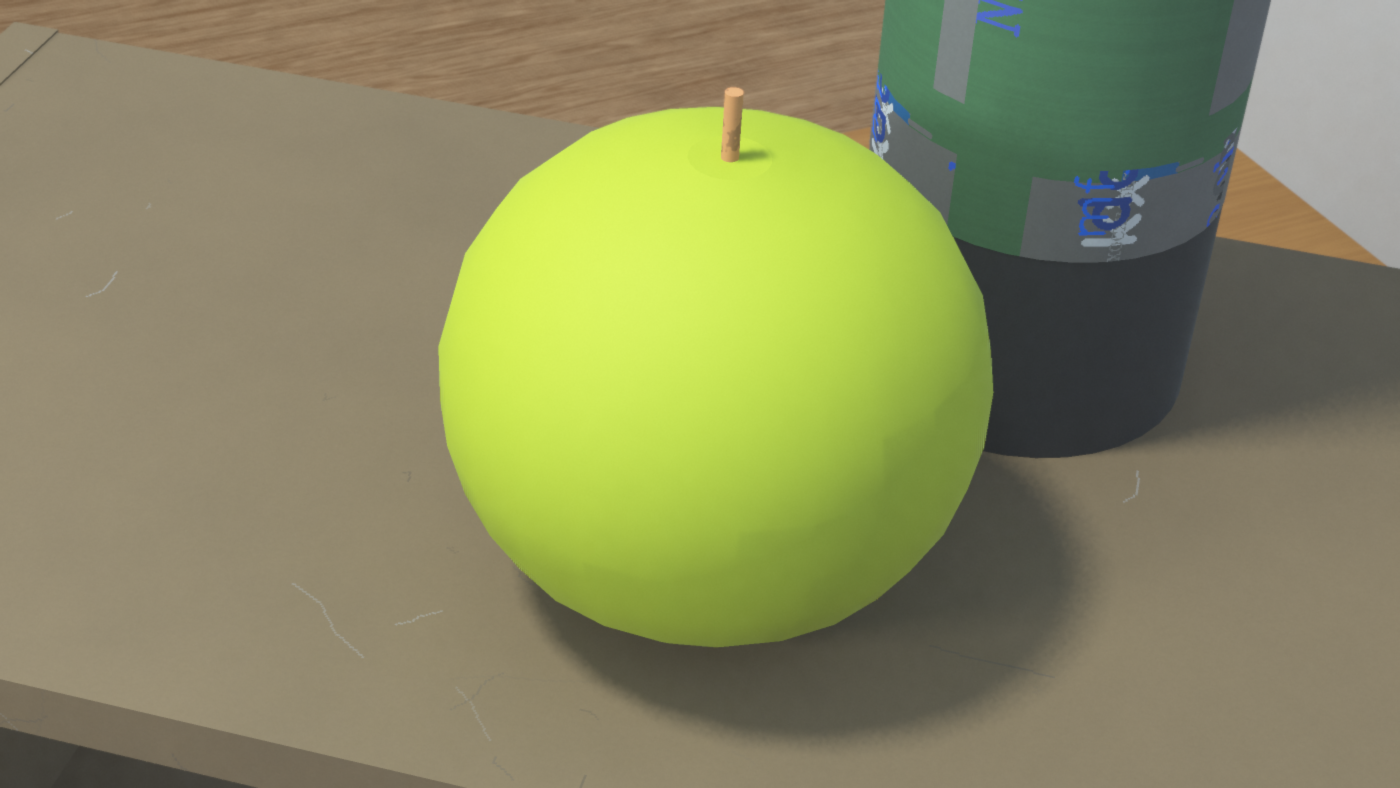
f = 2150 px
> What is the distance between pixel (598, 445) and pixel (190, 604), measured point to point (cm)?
8.3 cm
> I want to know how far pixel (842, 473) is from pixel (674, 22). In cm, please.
259.3 cm
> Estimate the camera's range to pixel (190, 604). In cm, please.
32.6 cm
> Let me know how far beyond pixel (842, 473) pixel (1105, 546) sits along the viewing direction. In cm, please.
6.5 cm
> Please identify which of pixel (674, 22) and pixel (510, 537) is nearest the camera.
pixel (510, 537)
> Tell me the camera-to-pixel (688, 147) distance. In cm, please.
29.5 cm
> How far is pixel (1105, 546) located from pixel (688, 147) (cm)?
10.3 cm
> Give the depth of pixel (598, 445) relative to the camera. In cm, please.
28.0 cm
